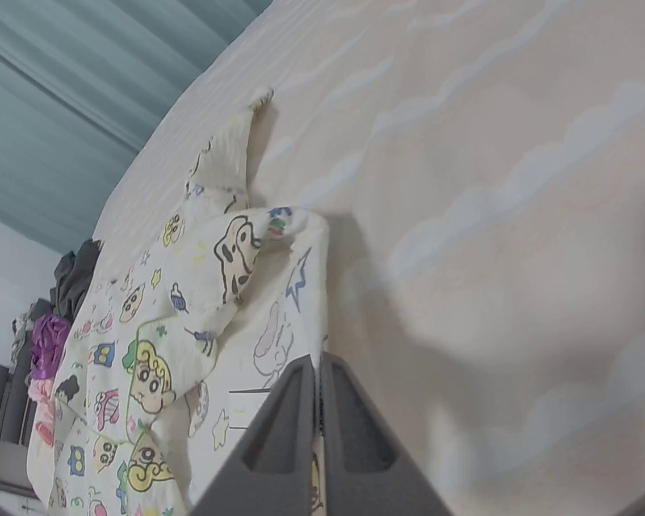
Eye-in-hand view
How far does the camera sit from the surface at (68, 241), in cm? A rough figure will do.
The camera is 203cm from the surface at (68, 241).
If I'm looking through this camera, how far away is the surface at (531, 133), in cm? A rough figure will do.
The camera is 10cm from the surface at (531, 133).
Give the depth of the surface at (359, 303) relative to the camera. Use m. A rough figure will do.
Roughly 0.12m from the viewpoint.
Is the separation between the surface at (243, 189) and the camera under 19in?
Yep.
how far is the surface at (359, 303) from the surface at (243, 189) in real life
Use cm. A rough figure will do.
~13cm
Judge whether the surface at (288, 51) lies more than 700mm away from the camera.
Nope.
